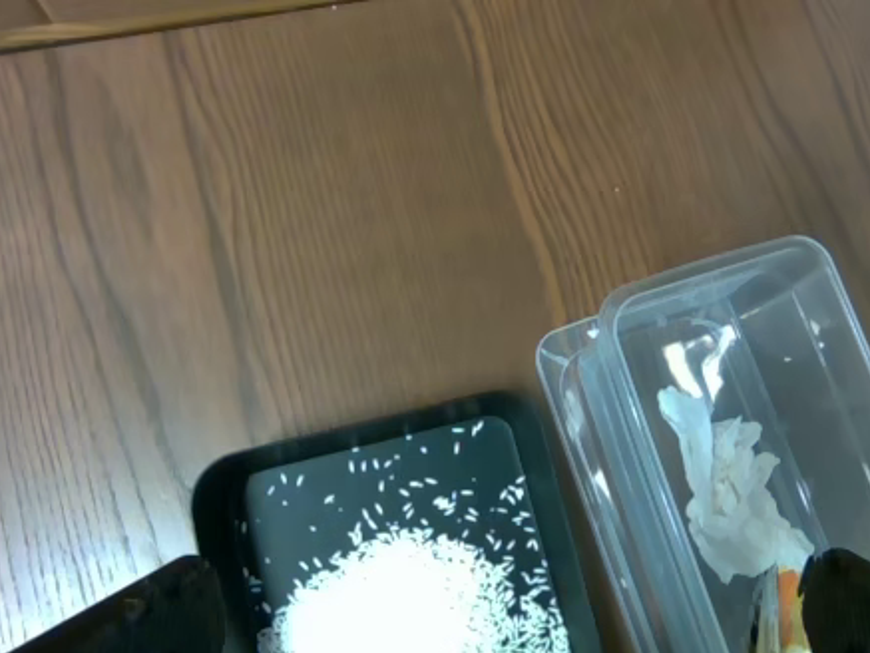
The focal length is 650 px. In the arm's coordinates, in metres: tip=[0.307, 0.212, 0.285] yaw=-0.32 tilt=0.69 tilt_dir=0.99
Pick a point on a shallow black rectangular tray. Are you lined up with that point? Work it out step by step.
Shallow black rectangular tray: at (221, 498)
Going straight down, the gripper lands at: (402, 517)
Offset right in the picture ≈ -0.101 m
Offset up in the picture ≈ 0.010 m
Picture right, in the arm's axes = (cos(yaw), sin(yaw)) = (cos(-0.32), sin(-0.32)) = (0.949, -0.315)
Picture up, in the arm's axes = (-sin(yaw), cos(yaw)) = (0.315, 0.949)
Move = offset right × picture right + offset up × picture up = -0.101 × (0.949, -0.315) + 0.010 × (0.315, 0.949) = (-0.093, 0.041) m
Goal = tip + move = (0.307, 0.212) + (-0.093, 0.041) = (0.214, 0.253) m
Length of the move = √((-0.093)² + 0.041²) = 0.102 m
Lined up (within 0.02 m)? 0.102 ≥ 0.02, so no
